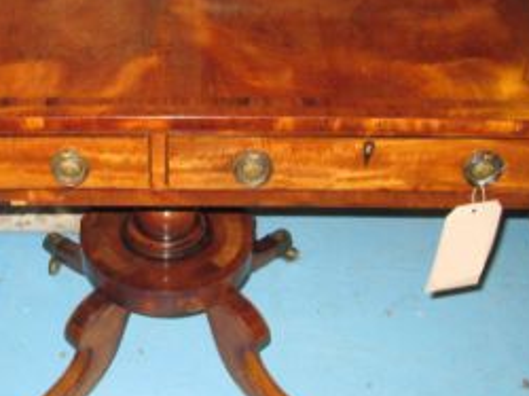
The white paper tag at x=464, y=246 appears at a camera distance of 1.1 m.
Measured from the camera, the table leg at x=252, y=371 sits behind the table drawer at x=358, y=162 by 0.4 m.
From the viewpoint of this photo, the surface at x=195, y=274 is 1.5 m away.
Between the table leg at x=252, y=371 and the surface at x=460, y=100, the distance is 0.6 m.
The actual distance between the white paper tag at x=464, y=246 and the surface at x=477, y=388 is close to 0.5 m.
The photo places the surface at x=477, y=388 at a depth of 1.6 m.
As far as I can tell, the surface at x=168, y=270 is 1.5 m from the camera.
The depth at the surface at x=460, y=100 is 1.0 m.
